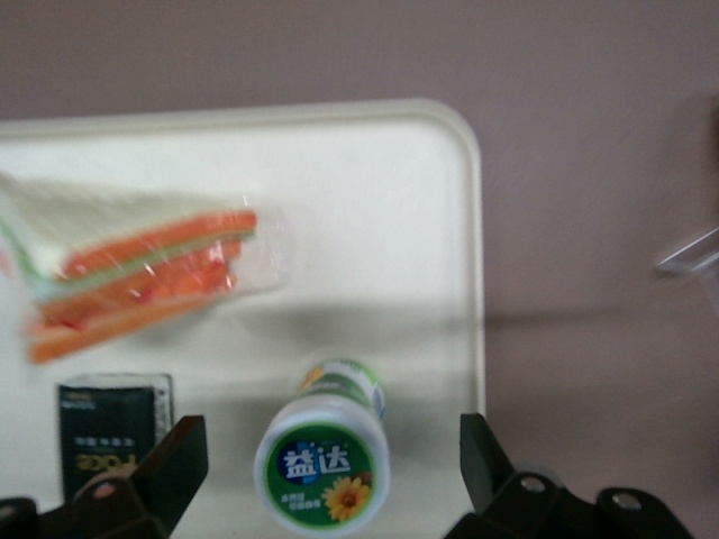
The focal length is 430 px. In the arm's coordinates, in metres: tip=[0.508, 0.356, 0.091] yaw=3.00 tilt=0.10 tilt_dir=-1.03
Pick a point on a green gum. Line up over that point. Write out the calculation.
Green gum: pixel (324, 455)
Spot straight below the gripper: (342, 404)
Offset right in the picture ≈ -0.007 m
Offset up in the picture ≈ -0.019 m
Picture right, in the arm's axes = (cos(yaw), sin(yaw)) = (cos(3.00), sin(3.00)) = (-0.990, 0.141)
Picture up, in the arm's axes = (-sin(yaw), cos(yaw)) = (-0.141, -0.990)
Move = offset right · picture right + offset up · picture up = -0.007 · (-0.990, 0.141) + (-0.019) · (-0.141, -0.990) = (0.010, 0.018) m
Goal = tip + move = (0.508, 0.356) + (0.010, 0.018) = (0.518, 0.374) m
Length of the move = √(0.010² + 0.018²) = 0.021 m
Lined up before the move (within 0.02 m)? 0.021 ≥ 0.02, so no
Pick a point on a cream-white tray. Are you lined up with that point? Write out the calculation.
Cream-white tray: pixel (371, 202)
Spot straight below the gripper: (342, 404)
Offset right in the picture ≈ 0.009 m
Offset up in the picture ≈ 0.087 m
Picture right, in the arm's axes = (cos(yaw), sin(yaw)) = (cos(3.00), sin(3.00)) = (-0.990, 0.141)
Picture up, in the arm's axes = (-sin(yaw), cos(yaw)) = (-0.141, -0.990)
Move = offset right · picture right + offset up · picture up = 0.009 · (-0.990, 0.141) + 0.087 · (-0.141, -0.990) = (-0.021, -0.085) m
Goal = tip + move = (0.508, 0.356) + (-0.021, -0.085) = (0.487, 0.271) m
Length of the move = √((-0.021)² + (-0.085)²) = 0.088 m
Lined up (within 0.02 m)? 0.088 ≥ 0.02, so no
